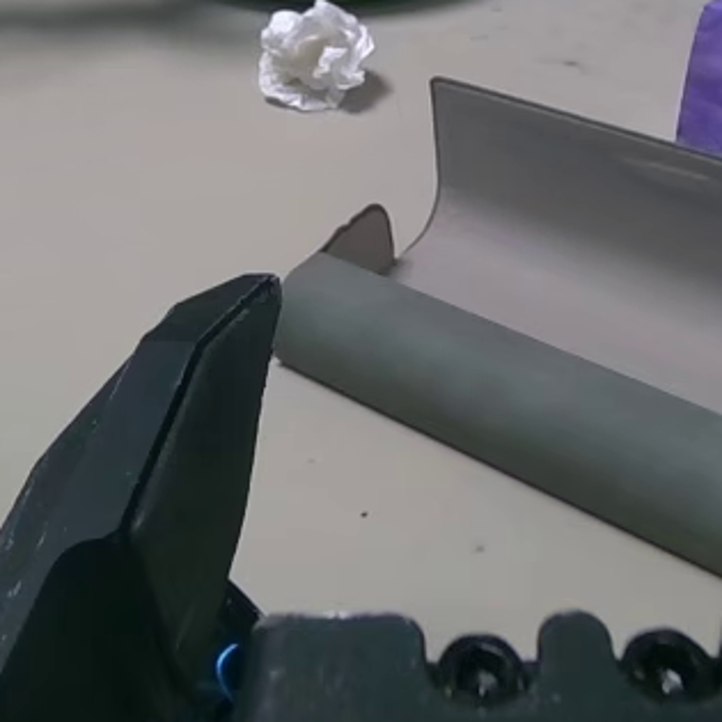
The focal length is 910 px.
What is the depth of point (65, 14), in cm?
44.9
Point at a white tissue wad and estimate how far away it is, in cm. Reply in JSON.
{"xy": [312, 53], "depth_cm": 35.9}
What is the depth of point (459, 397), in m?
0.212
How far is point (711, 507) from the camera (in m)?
0.187
